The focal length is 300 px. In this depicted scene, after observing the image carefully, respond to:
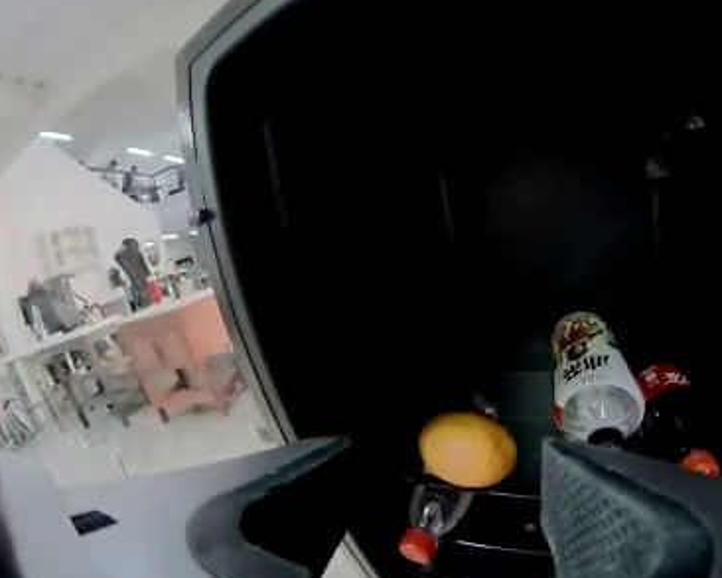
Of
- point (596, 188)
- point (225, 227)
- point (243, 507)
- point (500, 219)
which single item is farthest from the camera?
point (500, 219)

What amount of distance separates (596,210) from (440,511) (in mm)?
435

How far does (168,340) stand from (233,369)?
0.570 metres

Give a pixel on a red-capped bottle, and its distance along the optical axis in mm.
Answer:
[425,527], 288 mm

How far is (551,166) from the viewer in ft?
1.079

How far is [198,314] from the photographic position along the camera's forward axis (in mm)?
2074

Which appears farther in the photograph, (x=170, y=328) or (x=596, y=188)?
(x=170, y=328)

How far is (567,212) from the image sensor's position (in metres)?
0.332

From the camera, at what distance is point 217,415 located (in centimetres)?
211.0

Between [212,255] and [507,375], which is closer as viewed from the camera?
[212,255]

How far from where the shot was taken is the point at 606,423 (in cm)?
19.0

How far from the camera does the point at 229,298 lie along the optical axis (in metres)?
0.203

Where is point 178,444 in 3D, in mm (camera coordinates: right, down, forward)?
(-1302, 1031, 1880)

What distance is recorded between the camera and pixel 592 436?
0.193 m

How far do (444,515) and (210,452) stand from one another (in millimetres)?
1959

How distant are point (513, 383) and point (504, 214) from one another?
0.266 m

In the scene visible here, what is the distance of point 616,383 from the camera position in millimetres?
195

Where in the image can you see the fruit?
(468, 450)

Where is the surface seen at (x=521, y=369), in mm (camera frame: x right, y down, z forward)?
(250, 131, 419)
